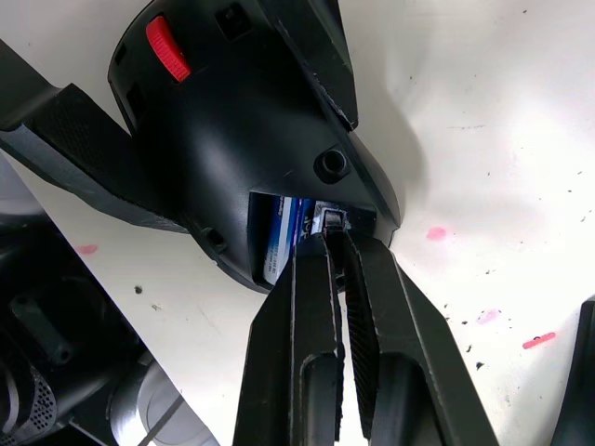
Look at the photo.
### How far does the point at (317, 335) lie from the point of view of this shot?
2.4 inches

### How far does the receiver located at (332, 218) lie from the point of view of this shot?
4.1 inches

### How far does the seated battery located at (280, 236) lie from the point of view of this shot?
4.4 inches

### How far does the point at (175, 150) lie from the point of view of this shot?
4.0 inches

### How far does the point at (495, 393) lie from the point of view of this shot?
5.3 inches

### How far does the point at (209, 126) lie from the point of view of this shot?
3.8 inches

